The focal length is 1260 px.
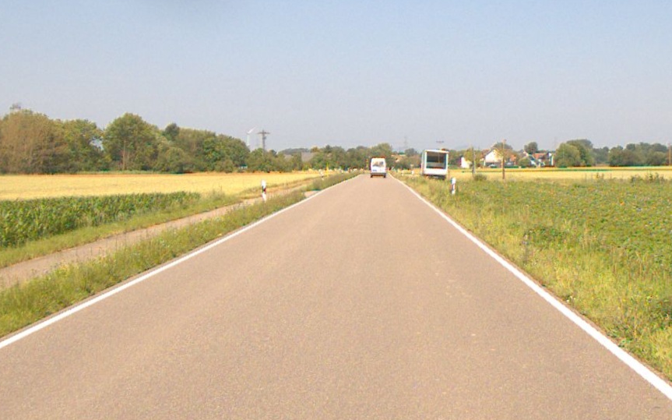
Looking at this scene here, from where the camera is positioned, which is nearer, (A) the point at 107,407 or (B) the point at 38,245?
(A) the point at 107,407

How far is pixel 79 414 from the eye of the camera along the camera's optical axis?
8.19 m

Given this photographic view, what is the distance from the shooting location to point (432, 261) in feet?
65.0

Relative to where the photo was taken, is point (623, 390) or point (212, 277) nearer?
point (623, 390)

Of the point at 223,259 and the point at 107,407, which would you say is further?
the point at 223,259

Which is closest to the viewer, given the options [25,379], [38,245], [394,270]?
[25,379]

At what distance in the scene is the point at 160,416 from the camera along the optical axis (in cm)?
800

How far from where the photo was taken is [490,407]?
8016 millimetres

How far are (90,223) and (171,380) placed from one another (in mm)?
30601

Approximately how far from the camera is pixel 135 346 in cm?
1137

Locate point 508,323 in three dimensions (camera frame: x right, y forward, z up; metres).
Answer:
(1.68, 12.23, -1.05)

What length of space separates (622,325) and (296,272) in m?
7.67

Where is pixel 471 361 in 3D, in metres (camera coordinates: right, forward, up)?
(1.06, 9.85, -1.13)

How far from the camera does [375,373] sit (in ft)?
30.6

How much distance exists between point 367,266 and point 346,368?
9.49m

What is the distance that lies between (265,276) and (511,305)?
5154 mm

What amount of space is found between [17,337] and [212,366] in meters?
3.32

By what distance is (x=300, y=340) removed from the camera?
1112 centimetres

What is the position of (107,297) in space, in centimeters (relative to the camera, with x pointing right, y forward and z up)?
(-290, 1618, -105)

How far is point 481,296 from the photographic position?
48.0ft

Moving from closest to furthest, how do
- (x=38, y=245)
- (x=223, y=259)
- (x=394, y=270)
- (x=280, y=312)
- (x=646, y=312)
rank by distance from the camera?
1. (x=646, y=312)
2. (x=280, y=312)
3. (x=394, y=270)
4. (x=223, y=259)
5. (x=38, y=245)

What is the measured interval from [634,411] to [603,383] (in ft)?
3.39

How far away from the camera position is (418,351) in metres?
10.4
